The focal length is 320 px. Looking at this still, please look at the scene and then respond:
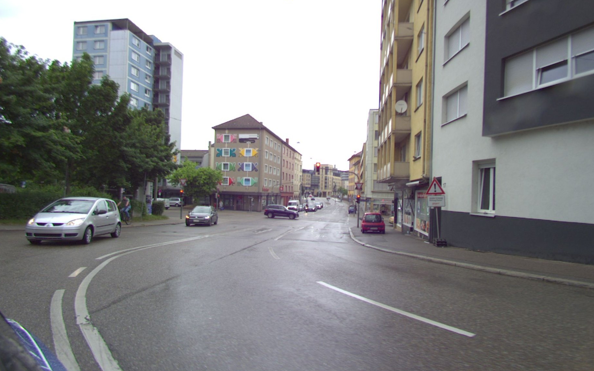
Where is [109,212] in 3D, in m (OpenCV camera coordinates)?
(-6.86, 0.95, 11.72)

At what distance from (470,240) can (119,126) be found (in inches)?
859

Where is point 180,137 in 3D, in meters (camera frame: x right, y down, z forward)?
(-25.52, -10.16, 70.56)

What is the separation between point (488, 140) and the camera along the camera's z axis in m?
11.9

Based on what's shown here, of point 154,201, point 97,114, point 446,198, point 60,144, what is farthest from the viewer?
point 154,201

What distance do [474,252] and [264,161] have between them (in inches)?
2091

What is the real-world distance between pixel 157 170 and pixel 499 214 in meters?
25.3

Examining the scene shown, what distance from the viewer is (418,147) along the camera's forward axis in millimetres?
19477

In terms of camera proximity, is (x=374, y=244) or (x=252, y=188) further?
(x=252, y=188)

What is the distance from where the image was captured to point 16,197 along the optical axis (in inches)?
657

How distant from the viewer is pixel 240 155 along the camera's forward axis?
2487 inches

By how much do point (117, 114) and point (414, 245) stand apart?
20.7m

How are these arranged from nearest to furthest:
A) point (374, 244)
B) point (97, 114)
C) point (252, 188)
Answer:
point (374, 244), point (97, 114), point (252, 188)

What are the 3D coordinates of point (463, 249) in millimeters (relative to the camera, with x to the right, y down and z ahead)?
(6418, 2431, 12594)

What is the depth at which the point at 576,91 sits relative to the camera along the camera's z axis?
889 cm

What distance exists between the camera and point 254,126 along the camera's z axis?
62.6 metres

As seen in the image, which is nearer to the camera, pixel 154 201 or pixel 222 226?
pixel 222 226

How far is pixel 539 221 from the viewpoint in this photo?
32.5 feet

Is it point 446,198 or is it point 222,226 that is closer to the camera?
point 446,198

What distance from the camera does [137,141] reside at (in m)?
25.8

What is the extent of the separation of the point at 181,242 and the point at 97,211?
10.3ft

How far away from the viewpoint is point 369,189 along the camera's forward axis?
2350 inches

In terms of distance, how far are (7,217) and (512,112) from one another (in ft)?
75.4
